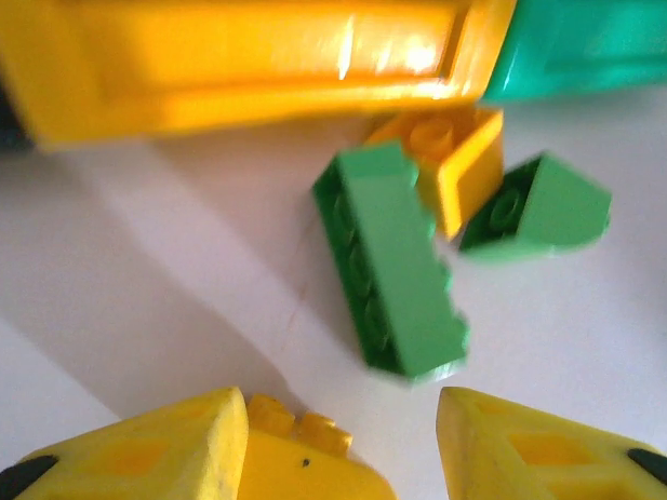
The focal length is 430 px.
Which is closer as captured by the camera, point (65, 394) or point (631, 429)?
point (65, 394)

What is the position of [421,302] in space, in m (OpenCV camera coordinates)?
(0.023, 0.014, 0.112)

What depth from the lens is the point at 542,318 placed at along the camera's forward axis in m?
0.159

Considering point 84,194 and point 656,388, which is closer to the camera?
point 84,194

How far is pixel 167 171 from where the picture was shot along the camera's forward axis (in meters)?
0.129

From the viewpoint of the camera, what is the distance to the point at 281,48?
0.101 meters

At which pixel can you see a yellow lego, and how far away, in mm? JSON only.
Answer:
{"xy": [453, 156], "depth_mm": 128}

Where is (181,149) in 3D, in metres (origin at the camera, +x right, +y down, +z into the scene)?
(-0.047, -0.031, 0.132)

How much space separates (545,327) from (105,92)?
0.521ft

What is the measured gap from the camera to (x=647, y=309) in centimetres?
17.5

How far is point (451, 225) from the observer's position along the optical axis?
0.443 feet

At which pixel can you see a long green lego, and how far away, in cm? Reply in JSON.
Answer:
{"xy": [392, 274], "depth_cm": 11.1}

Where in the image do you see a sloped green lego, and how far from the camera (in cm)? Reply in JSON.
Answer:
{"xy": [537, 204], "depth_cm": 12.8}

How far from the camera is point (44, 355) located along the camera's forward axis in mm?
113

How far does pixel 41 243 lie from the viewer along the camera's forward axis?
0.117 m

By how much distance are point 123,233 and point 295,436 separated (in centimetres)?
7.6

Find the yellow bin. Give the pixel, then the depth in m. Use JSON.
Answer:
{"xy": [256, 58], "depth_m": 0.100}

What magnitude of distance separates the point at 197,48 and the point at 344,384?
10.2cm

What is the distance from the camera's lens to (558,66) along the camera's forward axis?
13.1cm

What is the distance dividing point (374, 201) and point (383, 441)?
7.7cm

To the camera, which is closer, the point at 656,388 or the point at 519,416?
the point at 519,416
